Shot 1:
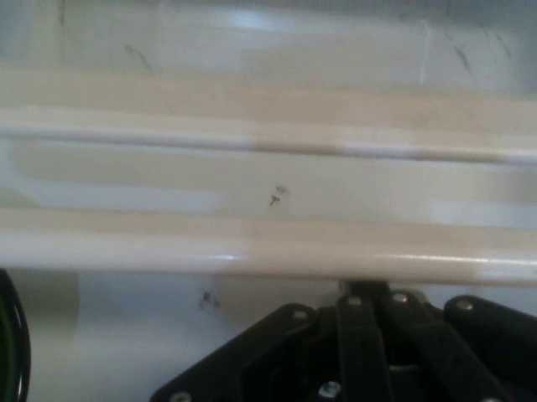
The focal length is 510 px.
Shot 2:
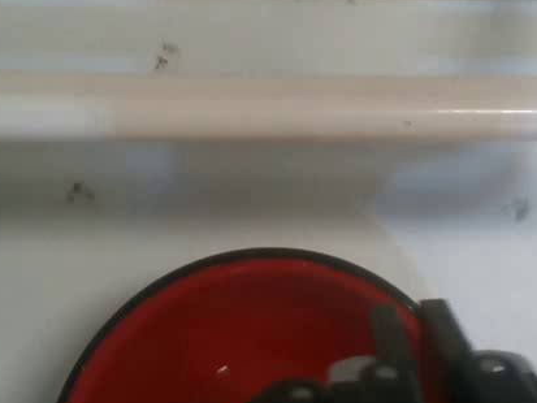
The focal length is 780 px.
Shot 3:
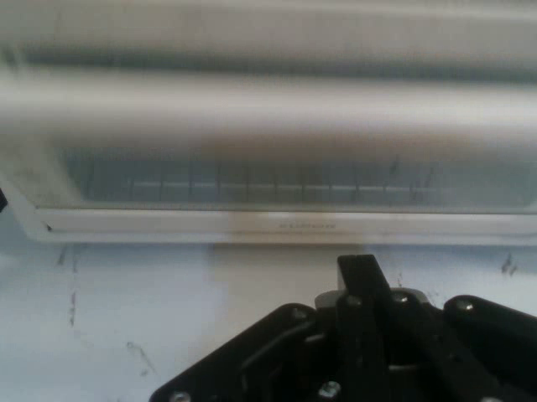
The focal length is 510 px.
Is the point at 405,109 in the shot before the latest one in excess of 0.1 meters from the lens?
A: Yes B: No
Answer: A
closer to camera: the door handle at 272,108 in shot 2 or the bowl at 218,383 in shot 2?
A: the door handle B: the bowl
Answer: A
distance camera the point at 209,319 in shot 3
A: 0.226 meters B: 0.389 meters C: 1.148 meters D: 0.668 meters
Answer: B
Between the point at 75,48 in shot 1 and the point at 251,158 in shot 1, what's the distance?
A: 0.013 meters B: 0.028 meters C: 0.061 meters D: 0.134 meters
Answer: D
